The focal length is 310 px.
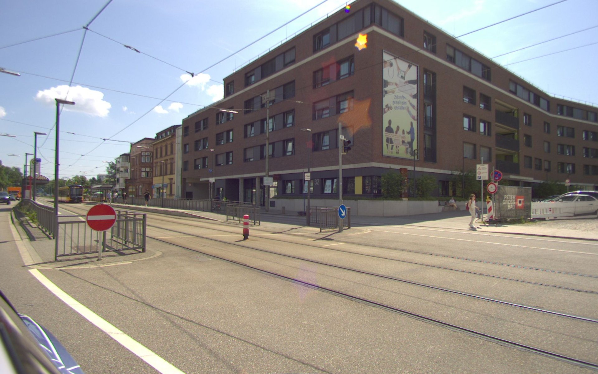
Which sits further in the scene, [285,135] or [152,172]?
[152,172]

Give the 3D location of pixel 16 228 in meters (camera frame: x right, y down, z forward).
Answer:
(-11.39, 1.70, 12.73)

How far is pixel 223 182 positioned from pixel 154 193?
100 ft

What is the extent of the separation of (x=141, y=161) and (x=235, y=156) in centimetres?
4223

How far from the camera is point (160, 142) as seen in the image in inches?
2426

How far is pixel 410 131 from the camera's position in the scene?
89.1 feet

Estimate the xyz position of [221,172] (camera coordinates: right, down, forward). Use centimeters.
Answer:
(-1011, -175, 4307)

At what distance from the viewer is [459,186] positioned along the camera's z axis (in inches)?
1167

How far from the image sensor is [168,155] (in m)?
59.8

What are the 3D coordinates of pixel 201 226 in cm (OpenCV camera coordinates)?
(-471, 199, 1568)

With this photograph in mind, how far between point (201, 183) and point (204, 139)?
35.6ft

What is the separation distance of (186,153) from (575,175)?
65321 mm

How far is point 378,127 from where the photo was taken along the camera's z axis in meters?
24.6

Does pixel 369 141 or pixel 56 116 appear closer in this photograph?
pixel 56 116

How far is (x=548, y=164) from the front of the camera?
4860cm

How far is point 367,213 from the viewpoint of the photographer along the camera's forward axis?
23236 mm

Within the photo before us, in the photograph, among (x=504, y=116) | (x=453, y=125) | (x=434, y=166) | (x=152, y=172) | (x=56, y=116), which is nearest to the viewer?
(x=56, y=116)

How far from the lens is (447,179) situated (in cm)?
3054

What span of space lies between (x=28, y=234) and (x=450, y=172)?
31.8 m

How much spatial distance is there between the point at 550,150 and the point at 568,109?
9223mm

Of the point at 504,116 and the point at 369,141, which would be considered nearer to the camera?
the point at 369,141

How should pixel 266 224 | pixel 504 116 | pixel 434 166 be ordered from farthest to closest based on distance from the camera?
pixel 504 116, pixel 434 166, pixel 266 224

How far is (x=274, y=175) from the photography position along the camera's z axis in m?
32.9
